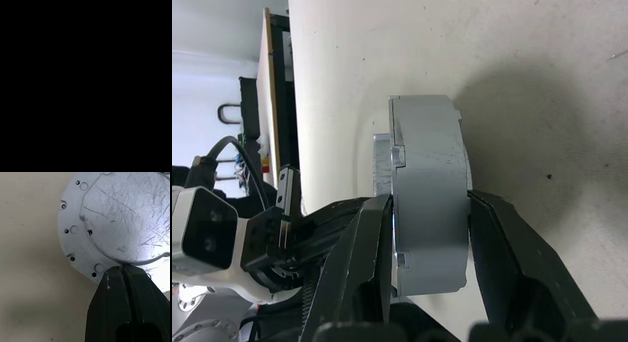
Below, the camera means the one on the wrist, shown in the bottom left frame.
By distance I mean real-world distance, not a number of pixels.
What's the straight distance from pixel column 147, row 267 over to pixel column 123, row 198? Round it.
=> Roughly 0.04m
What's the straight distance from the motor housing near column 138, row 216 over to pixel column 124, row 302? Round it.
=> Roughly 0.06m
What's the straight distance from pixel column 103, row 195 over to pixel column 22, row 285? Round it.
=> Roughly 0.07m
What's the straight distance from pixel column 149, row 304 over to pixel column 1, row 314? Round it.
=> Roughly 0.09m
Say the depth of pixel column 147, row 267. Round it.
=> Roughly 0.10m
